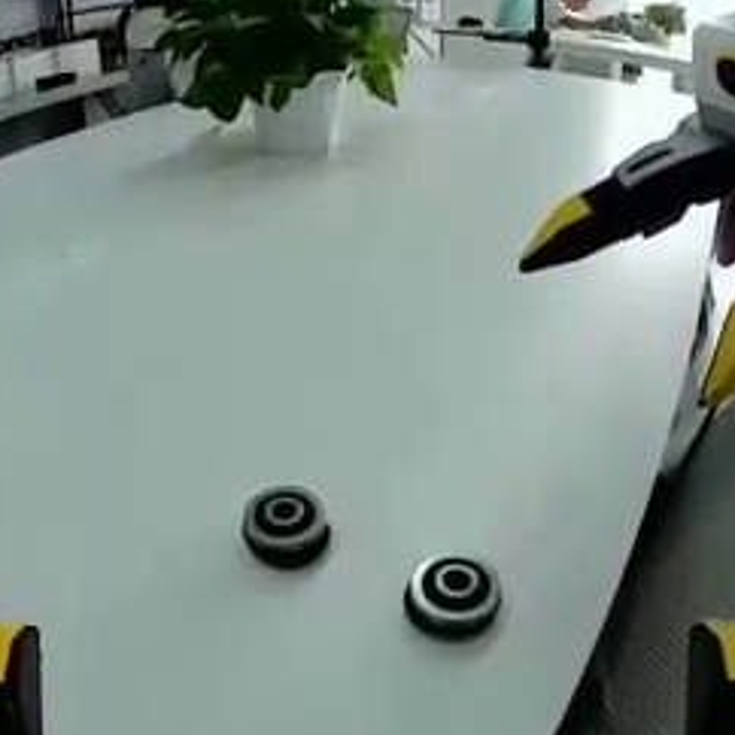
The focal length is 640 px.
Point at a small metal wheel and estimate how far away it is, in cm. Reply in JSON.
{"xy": [283, 526], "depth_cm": 30.3}
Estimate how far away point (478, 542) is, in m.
0.321
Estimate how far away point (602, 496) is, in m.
0.347
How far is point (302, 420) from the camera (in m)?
0.406
